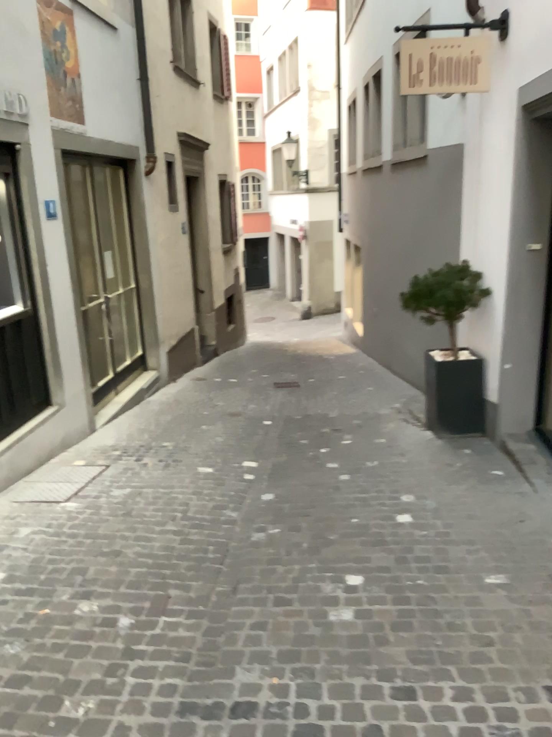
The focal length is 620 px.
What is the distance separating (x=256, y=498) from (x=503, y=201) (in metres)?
2.87

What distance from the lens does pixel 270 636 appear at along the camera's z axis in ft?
8.42

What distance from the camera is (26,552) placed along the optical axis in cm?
335

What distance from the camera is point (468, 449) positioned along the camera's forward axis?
16.3 feet

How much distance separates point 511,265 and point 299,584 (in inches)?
115

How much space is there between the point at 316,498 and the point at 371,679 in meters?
1.85

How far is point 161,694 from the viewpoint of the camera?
88.3 inches

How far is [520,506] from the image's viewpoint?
3.78 m

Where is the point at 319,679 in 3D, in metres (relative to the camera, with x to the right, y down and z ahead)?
(0.16, 1.16, 2.28)

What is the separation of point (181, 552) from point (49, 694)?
115 centimetres

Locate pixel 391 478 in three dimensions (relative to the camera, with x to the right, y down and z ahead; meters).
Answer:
(0.82, 0.80, 4.41)

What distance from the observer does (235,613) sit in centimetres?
275

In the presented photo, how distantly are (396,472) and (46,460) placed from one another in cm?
279

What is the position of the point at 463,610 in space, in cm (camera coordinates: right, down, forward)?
(80, 105, 266)

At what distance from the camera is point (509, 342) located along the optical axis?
4.71m

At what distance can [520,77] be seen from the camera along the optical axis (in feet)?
13.9

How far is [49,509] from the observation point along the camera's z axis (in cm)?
394

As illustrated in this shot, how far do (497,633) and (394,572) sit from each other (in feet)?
2.07
